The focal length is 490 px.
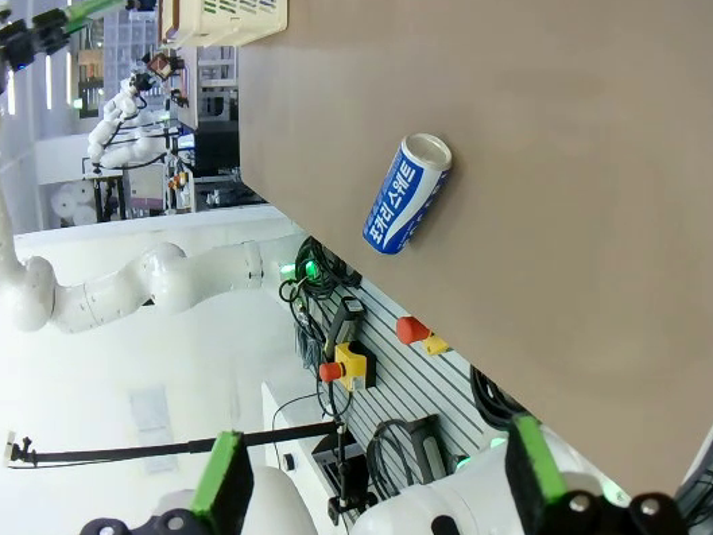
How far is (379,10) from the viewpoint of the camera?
1.754ft

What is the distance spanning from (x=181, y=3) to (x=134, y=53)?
23.737 feet

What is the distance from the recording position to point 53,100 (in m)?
5.685

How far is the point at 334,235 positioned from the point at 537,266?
1.329ft

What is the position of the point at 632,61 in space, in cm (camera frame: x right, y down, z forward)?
(18.4, -13.7, 26.7)

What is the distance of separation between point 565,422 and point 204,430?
2425mm

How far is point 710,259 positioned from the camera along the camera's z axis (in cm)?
24.0

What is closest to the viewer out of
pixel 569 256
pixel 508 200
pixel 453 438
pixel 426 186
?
pixel 569 256

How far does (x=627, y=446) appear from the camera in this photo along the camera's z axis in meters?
0.304

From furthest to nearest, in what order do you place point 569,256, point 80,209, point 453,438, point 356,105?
point 80,209 → point 453,438 → point 356,105 → point 569,256

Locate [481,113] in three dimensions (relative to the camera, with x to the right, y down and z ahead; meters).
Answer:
(0.113, -0.138, 0.414)

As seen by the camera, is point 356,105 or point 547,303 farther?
point 356,105

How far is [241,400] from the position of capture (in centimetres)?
248.6

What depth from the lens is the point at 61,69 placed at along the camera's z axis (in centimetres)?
563.4

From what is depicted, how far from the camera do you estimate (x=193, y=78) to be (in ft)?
10.718

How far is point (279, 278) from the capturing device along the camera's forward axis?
3.718 feet

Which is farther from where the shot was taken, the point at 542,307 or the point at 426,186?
the point at 426,186

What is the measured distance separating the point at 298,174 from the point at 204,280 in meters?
0.362

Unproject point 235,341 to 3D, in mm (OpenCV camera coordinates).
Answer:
(-602, 368, 2343)

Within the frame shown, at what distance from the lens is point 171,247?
105.3 centimetres

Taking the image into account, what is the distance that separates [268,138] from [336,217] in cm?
37.4

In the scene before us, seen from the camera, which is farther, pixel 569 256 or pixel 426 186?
pixel 426 186

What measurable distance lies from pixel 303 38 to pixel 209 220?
157.4 cm
